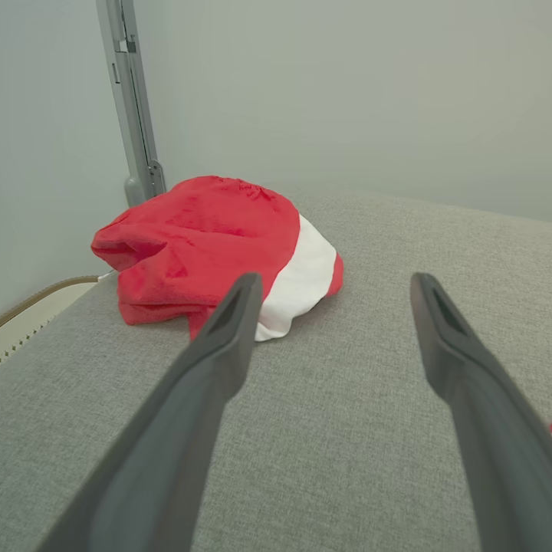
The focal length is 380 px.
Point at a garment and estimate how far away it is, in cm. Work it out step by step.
Pixel: (236, 221)
Endpoints: (122, 314), (307, 220)
Span in pixels = √((307 - 122)² + (314 - 220)²) = 208 px
Physical span ≈ 18.1 cm
Distance from the camera = focal length · physical span / span in pixels = 380 · 18.1 / 208 = 33.1 cm
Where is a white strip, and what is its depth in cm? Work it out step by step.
Pixel: (300, 286)
Endpoints: (276, 276), (322, 296)
Span in pixels = √((322 - 276)² + (296 - 276)²) = 50 px
Physical span ≈ 3.6 cm
Distance from the camera = focal length · physical span / span in pixels = 380 · 3.6 / 50 = 27.4 cm
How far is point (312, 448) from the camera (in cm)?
20.2
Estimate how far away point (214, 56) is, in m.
0.736
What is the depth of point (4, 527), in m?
0.172
